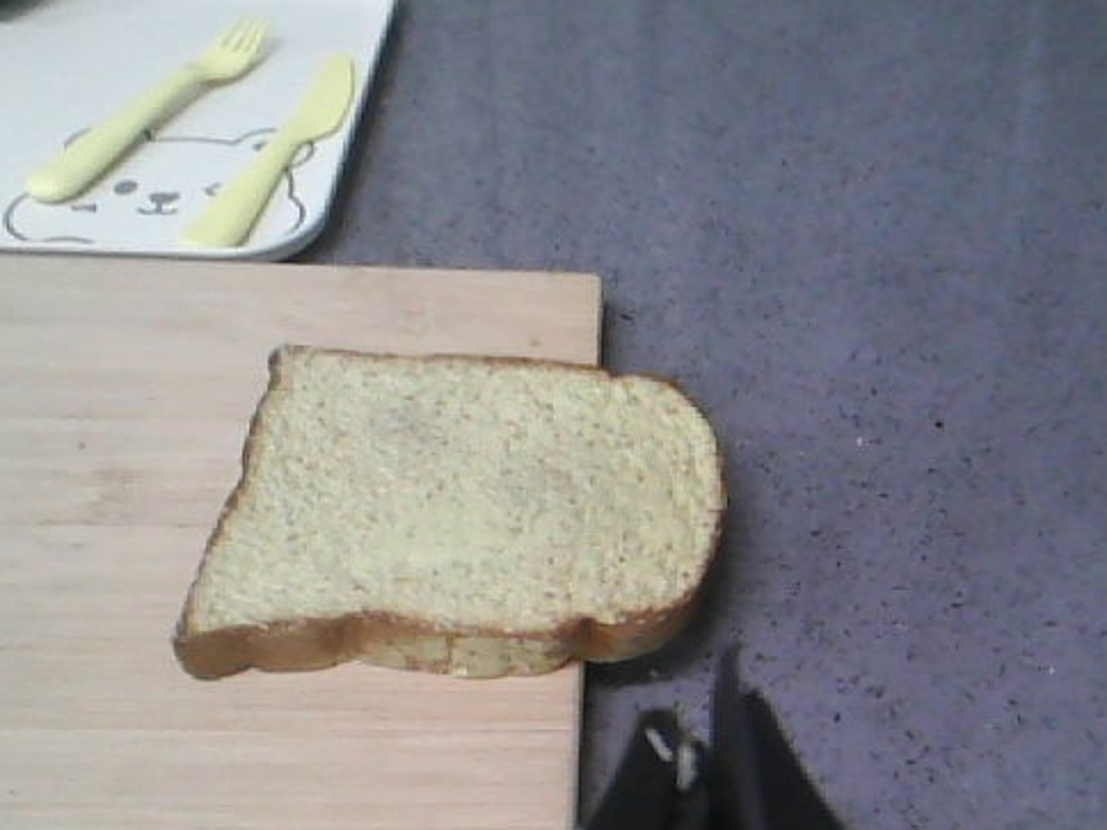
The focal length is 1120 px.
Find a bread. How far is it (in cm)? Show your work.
Position in the image: (465, 513)
Edges: (222, 510), (719, 540)
Size in pixels = √((719 - 222)² + (540 - 510)²) = 498 px
Actual size ≈ 14.1 cm
Depth = focal length × actual size / size in pixels = 1120 × 14.1 / 498 = 31.7 cm
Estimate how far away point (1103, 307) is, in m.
0.460
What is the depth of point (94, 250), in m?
0.423
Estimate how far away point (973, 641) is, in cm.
34.2
